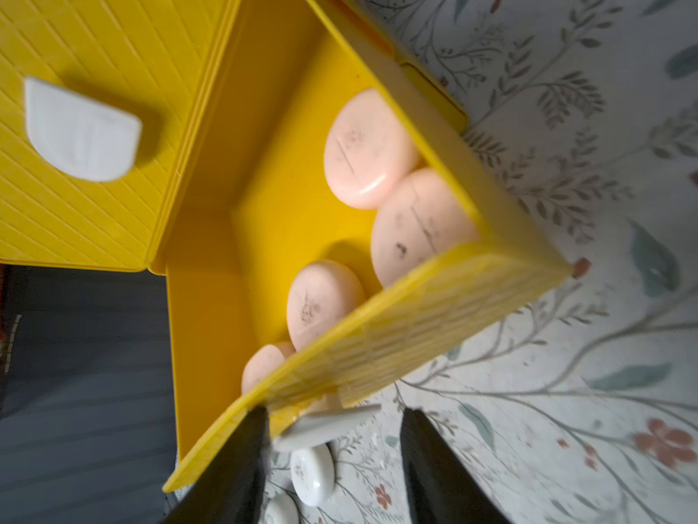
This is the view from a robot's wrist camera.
(1) i need the depth for pixel 247,429
(Unit: mm) Reply in plain English.
Solution: 82 mm.
(2) What's the camera depth reading for the closed drawer at 45,218, in mm? Reply in plain English.
Solution: Depth: 142 mm.
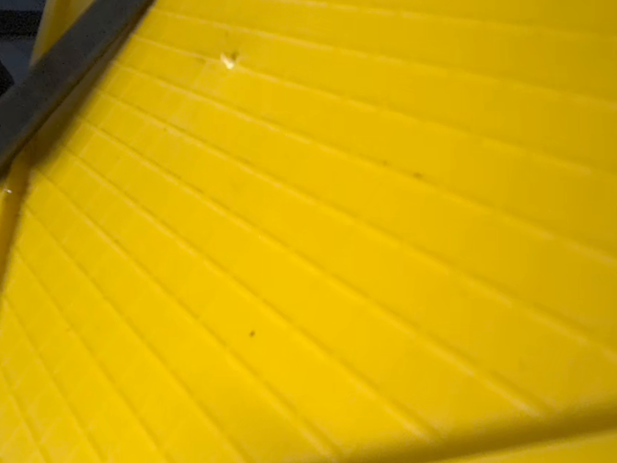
(3) i need the depth for pixel 460,326
(Unit: mm) Reply in plain English.
Solution: 69 mm.
(4) What's the camera depth reading for pixel 350,94, in mm? Reply in plain English.
Solution: Depth: 100 mm.
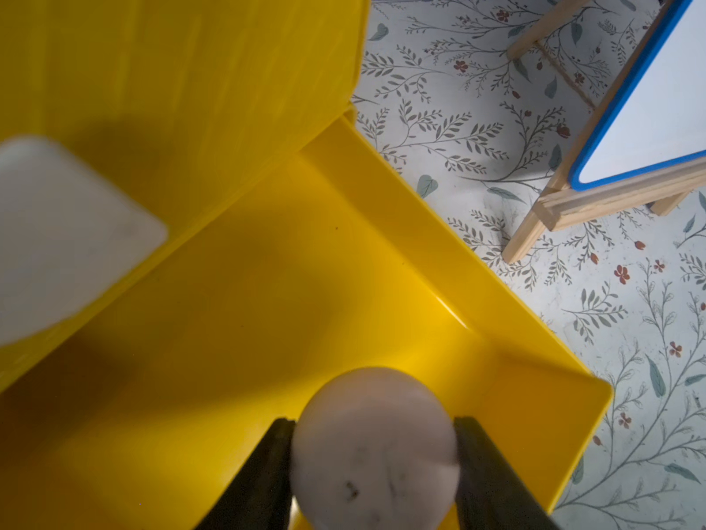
(5) i need the depth for the pink case at 373,463
(Unit: mm) Reply in plain English.
Solution: 71 mm.
(6) What's the camera depth reading for pixel 271,237, in mm? Reply in plain English.
Solution: Depth: 168 mm.
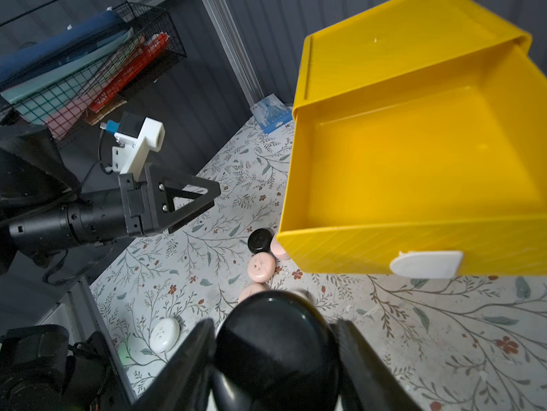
(7) i need the depth for pixel 434,192
(Unit: mm) Reply in plain English.
Solution: 200 mm.
(8) What's the camera depth reading for pixel 120,389, in mm? Reply in plain English.
Solution: Depth: 365 mm.
